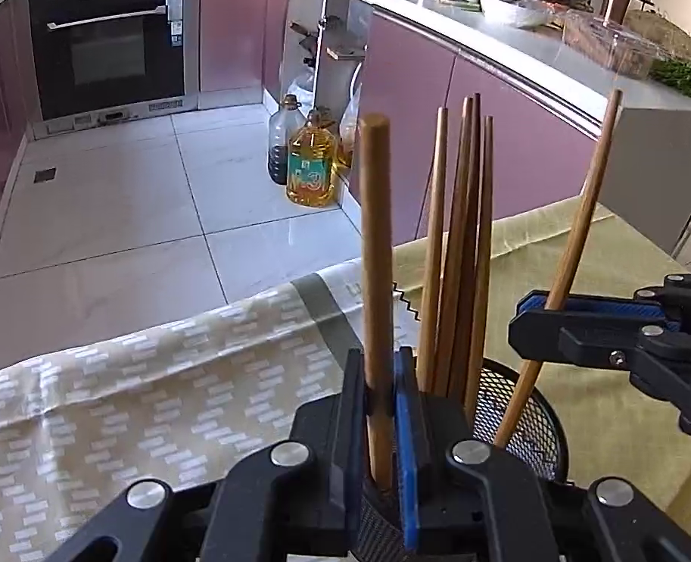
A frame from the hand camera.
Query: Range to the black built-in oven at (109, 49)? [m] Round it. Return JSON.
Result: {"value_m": 1.8}
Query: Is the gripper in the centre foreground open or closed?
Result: The gripper is closed around a wooden chopstick.
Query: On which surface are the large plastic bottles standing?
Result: On the tiled floor.
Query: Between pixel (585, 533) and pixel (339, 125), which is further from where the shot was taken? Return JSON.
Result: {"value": "pixel (339, 125)"}
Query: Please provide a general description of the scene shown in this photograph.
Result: The photograph shows a kitchen with purple cabinets, a pale tiled floor and a built-in oven in the background. In the foreground, black gripper jaws are positioned around a wooden chopstick above a black mesh holder, with several other chopsticks nearby. The table is covered with patterned and yellowish cloth, and large plastic bottles stand on the floor.
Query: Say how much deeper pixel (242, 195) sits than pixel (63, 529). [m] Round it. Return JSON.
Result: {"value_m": 1.5}
